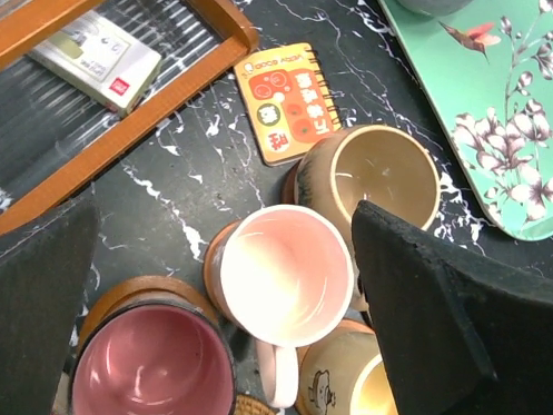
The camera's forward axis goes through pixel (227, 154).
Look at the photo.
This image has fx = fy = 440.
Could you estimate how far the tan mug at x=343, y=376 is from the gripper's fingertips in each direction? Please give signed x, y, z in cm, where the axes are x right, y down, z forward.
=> (7.6, 12.4, 13.0)
